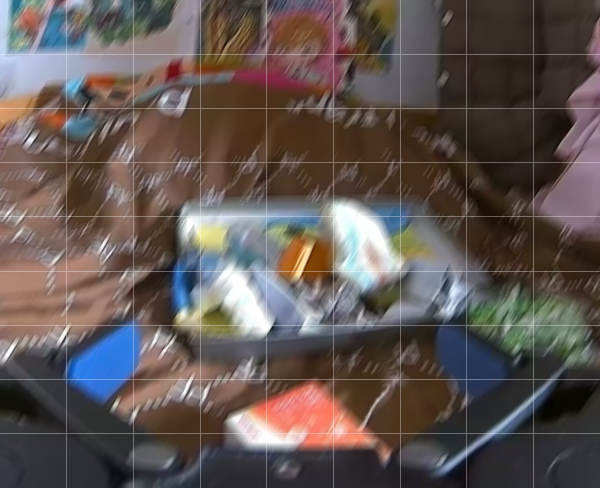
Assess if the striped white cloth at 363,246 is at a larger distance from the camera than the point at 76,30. no
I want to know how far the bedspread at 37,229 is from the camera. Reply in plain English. Seen from the camera, the bedspread at 37,229 lies at a depth of 47.4 centimeters.
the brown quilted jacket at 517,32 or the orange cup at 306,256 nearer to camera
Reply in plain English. Looking at the brown quilted jacket at 517,32 and the orange cup at 306,256, what sits nearer the lens is the orange cup.
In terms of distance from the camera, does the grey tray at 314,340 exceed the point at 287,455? yes
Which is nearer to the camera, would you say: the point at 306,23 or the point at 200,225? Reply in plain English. Between the point at 306,23 and the point at 200,225, the one more in the foreground is the point at 200,225.
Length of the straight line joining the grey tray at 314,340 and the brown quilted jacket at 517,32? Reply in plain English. The brown quilted jacket at 517,32 lies at a distance from the grey tray at 314,340 of about 72.4 centimeters.
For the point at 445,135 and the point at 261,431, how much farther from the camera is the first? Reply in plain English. Taking the point at 261,431 as the reference, the point at 445,135 is farther away by 62.4 centimeters.
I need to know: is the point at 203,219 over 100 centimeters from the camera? no
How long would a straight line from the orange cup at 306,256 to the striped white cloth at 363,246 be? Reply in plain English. A straight line from the orange cup at 306,256 to the striped white cloth at 363,246 would be 6.4 centimeters long.
